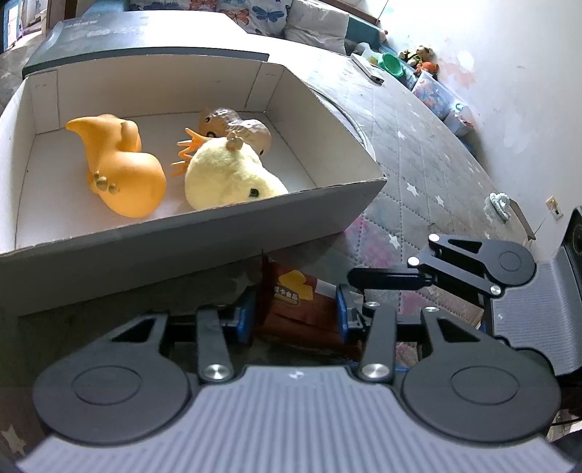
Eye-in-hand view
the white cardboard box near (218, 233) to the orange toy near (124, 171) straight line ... 7.0cm.
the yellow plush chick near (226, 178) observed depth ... 15.6cm.
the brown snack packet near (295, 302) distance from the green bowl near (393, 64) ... 253.2cm.
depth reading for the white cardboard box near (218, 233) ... 13.3cm.
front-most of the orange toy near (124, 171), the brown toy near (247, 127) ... The orange toy.
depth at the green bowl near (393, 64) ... 200.1cm.
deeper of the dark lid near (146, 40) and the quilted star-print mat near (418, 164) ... The quilted star-print mat.
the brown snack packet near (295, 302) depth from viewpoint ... 14.2cm.
